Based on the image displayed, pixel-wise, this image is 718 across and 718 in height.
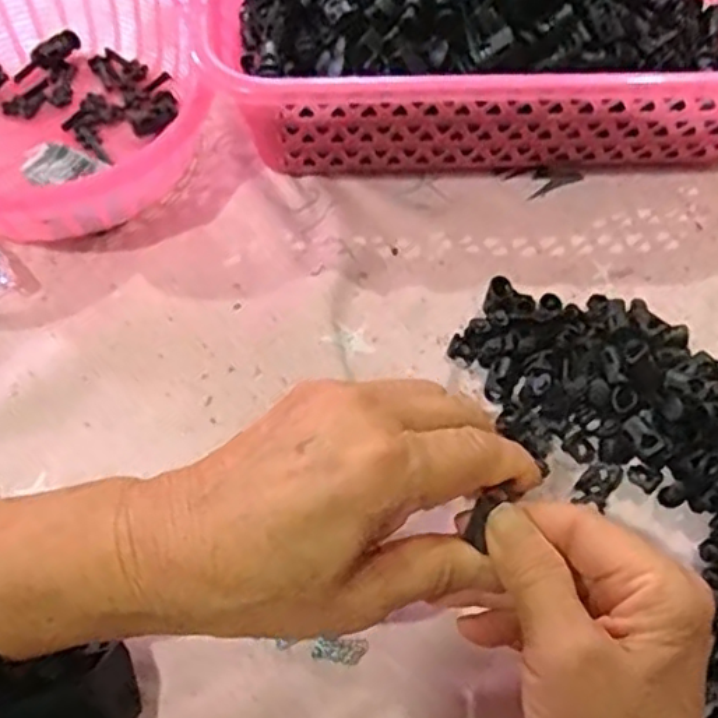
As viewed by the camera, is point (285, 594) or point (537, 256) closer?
point (285, 594)

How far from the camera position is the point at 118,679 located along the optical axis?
274 millimetres

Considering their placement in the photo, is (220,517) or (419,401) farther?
(419,401)

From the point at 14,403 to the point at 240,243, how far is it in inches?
5.28

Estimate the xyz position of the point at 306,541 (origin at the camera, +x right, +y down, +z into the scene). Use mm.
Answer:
(-16, 55, 229)

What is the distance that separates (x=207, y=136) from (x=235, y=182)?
0.031 meters

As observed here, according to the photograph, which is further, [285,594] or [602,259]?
[602,259]

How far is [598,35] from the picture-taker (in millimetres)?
404

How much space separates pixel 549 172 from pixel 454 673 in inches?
10.83

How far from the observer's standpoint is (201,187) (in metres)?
0.430

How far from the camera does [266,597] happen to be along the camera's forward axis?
232mm

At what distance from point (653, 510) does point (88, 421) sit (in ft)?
0.837

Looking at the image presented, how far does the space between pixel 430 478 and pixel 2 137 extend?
329 mm

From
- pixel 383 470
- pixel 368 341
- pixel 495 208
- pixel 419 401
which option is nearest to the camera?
pixel 383 470

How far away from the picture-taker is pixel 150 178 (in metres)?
0.381

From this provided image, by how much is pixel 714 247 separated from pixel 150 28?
324mm

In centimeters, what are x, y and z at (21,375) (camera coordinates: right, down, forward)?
(-15.3, 0.9, 36.1)

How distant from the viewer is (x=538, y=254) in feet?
1.366

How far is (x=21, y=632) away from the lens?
0.229 m

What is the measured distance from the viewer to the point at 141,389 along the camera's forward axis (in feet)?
1.186

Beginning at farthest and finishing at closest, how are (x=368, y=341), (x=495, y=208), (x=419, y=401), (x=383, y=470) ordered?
(x=495, y=208), (x=368, y=341), (x=419, y=401), (x=383, y=470)

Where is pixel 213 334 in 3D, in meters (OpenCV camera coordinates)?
(-0.070, -0.009, 0.382)

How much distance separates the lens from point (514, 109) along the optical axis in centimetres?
39.2
